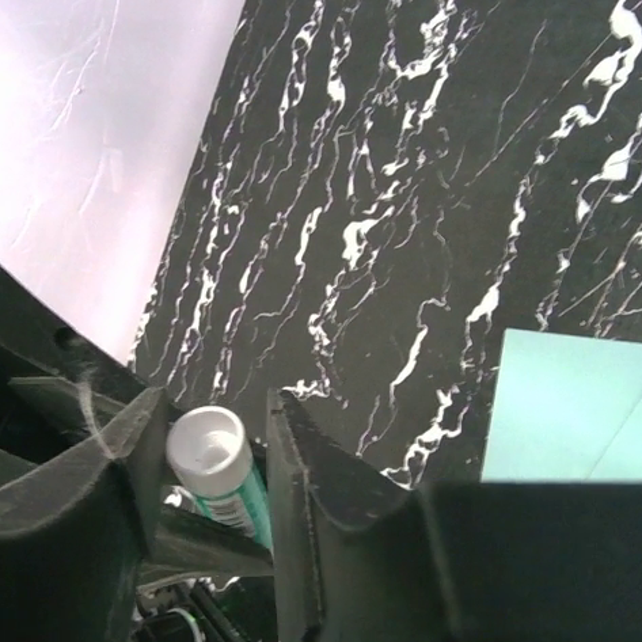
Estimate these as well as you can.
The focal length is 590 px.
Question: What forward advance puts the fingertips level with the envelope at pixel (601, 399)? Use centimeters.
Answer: Approx. 10.0 cm.

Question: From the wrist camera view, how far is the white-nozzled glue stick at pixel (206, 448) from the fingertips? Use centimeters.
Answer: Approx. 1.2 cm.

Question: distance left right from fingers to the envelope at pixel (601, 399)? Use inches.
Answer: 8.4 in to the right.

